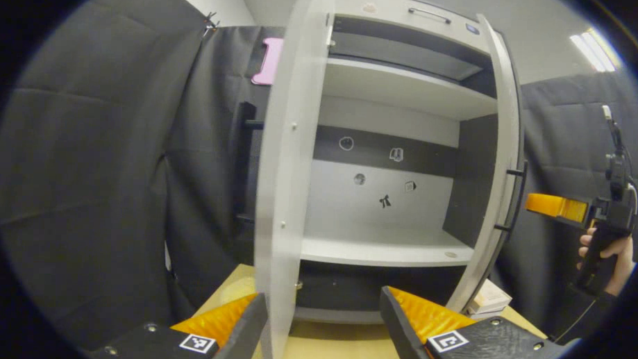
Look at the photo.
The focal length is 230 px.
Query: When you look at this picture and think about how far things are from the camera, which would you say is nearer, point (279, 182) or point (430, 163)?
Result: Point (279, 182).
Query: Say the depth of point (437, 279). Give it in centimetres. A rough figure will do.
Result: Around 63 cm.
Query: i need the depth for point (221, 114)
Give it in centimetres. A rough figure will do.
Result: Around 90 cm.
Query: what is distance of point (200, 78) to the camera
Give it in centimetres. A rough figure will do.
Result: Around 87 cm.
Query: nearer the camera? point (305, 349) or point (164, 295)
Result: Point (305, 349).
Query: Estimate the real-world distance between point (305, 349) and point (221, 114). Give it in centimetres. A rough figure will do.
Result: Around 106 cm.
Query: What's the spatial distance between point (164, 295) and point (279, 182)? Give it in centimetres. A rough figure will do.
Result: Around 109 cm.
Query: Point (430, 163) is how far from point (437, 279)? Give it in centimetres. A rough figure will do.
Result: Around 47 cm.
